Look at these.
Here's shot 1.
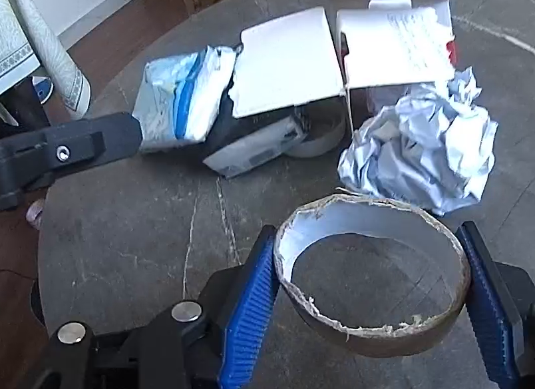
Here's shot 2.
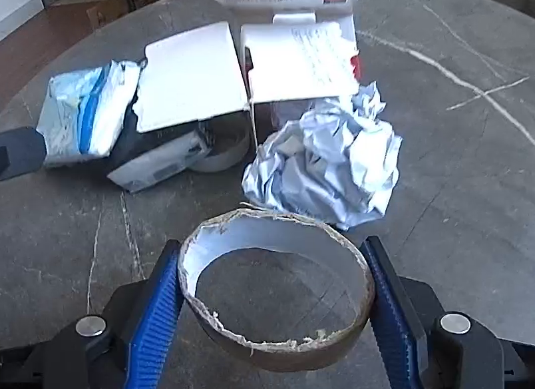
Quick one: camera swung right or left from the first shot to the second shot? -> Right.
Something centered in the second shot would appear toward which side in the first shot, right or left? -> Right.
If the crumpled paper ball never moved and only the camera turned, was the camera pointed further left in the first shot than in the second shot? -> Yes.
